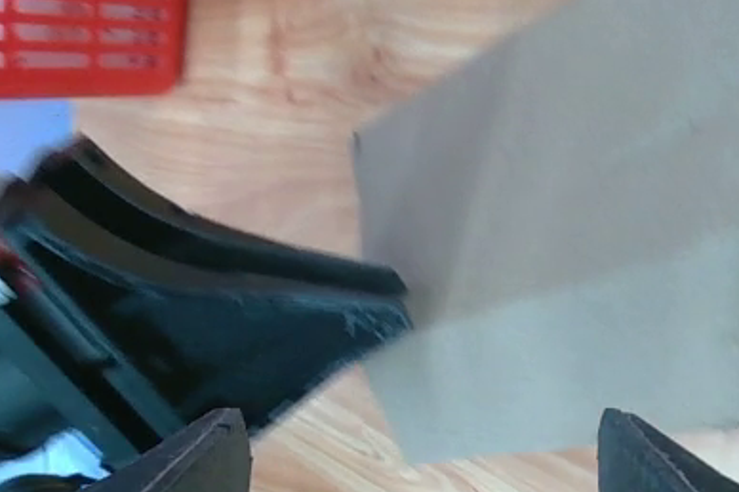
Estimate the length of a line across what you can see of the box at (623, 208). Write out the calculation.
Real size ≈ 13.6 cm
Endpoints: (542, 18), (717, 426)
Size in the image = √((717 - 542)² + (426 - 18)²) = 444 px
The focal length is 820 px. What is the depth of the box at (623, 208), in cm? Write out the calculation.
Distance from the camera = focal length × real size / size in the image = 820 × 13.6 / 444 = 25.1 cm
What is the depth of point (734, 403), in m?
0.212
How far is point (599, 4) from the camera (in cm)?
24.1
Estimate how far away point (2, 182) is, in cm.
24.4
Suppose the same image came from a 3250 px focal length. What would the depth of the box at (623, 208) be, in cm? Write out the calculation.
Distance from the camera = focal length × real size / size in the image = 3250 × 13.6 / 444 = 99.5 cm
